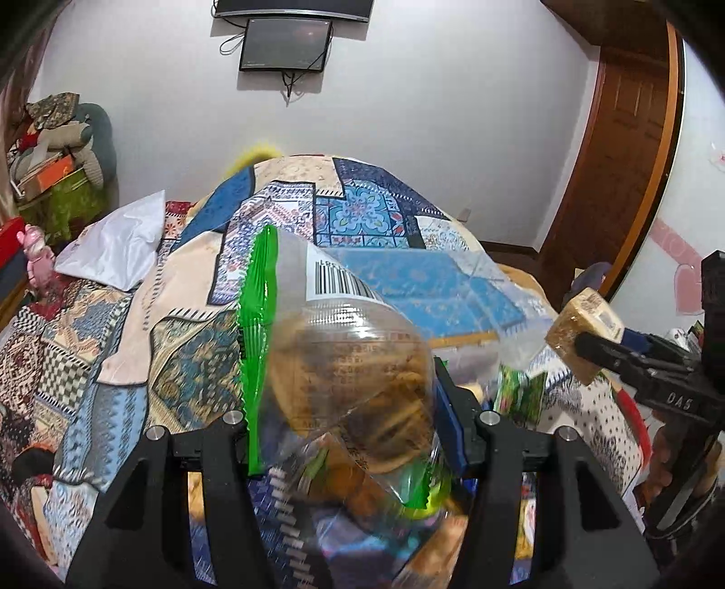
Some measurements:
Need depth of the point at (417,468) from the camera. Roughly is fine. 9 cm
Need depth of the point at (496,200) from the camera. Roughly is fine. 171 cm
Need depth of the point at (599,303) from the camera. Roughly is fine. 17 cm
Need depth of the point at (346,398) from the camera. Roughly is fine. 8 cm
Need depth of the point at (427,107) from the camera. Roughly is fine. 123 cm
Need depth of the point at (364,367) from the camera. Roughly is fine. 8 cm
